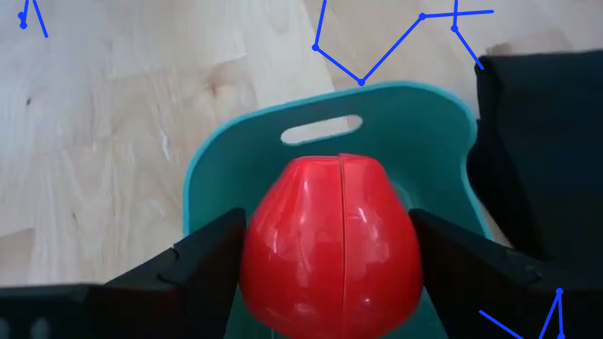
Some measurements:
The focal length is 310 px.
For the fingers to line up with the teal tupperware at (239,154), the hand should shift 3.5 centimeters left.
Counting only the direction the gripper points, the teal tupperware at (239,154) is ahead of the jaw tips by 1.8 centimeters.
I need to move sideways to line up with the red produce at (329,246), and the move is 0.3 centimeters left.
